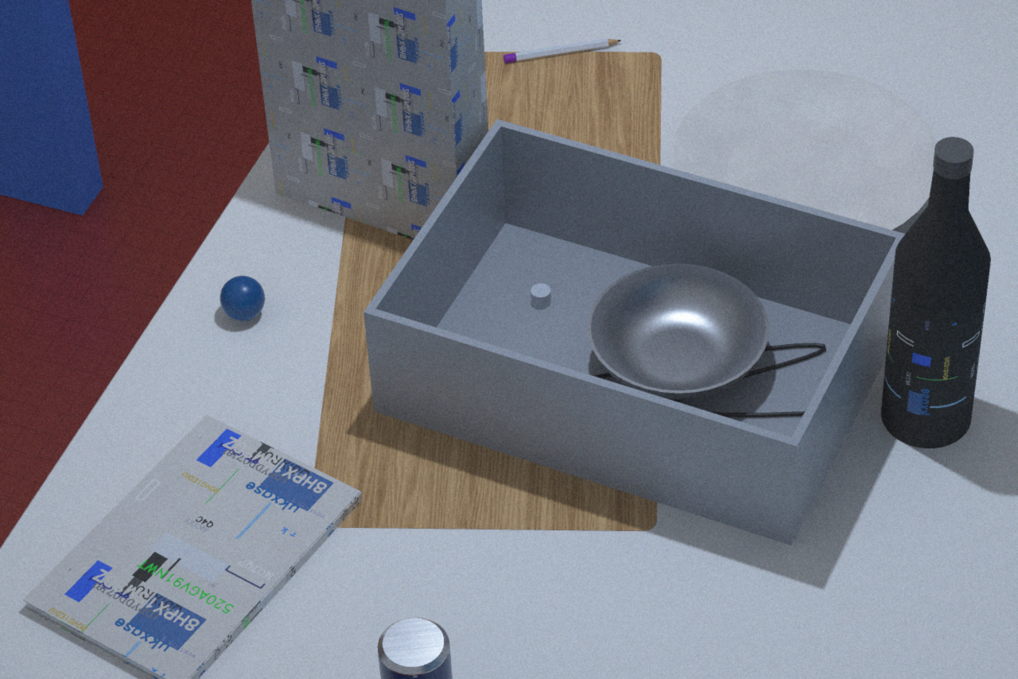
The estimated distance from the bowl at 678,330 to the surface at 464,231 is 21 cm.
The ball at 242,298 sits 246 cm from the camera.
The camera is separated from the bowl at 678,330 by 245 cm.
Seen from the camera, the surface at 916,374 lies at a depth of 230 cm.
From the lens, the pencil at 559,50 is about 272 cm away.
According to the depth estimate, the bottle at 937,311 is 224 cm from the camera.
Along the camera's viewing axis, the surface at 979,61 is 270 cm out.
